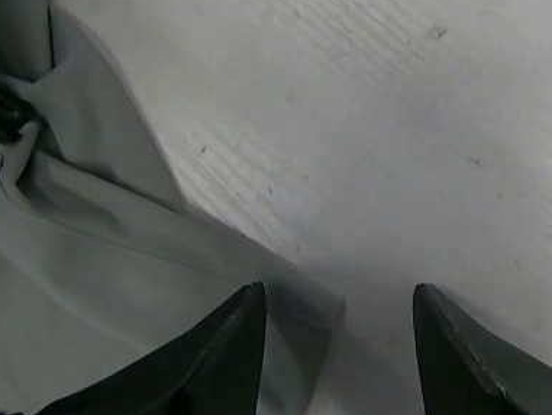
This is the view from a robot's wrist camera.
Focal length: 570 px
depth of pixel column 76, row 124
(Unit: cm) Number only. 17.2
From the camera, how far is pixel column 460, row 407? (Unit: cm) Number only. 8.8
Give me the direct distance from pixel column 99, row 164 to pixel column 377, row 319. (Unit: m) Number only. 0.093
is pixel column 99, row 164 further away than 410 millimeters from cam no
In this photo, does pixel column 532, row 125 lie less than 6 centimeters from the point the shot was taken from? no
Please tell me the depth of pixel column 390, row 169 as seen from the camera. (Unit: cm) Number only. 14.9
